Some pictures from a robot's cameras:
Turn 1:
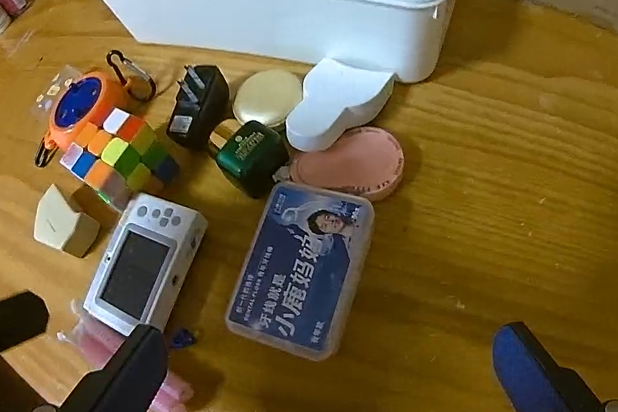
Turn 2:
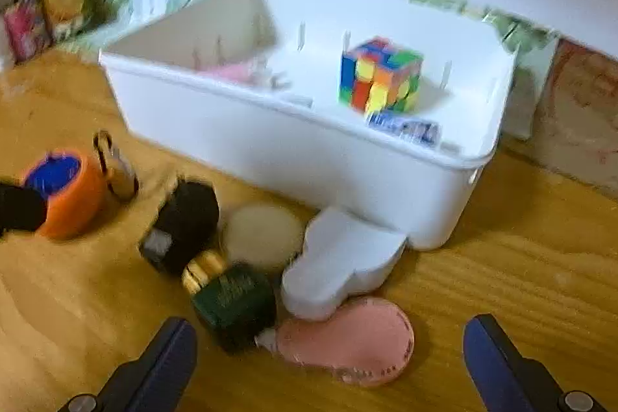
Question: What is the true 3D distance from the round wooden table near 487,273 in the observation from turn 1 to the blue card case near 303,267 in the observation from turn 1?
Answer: Straight-line distance, the round wooden table near 487,273 in the observation from turn 1 to the blue card case near 303,267 in the observation from turn 1: 125mm.

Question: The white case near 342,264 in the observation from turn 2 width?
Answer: The span of the white case near 342,264 in the observation from turn 2 from edge to edge is 45mm.

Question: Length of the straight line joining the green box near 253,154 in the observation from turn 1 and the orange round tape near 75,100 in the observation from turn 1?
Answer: The segment joining the green box near 253,154 in the observation from turn 1 and the orange round tape near 75,100 in the observation from turn 1 has a length of 192mm.

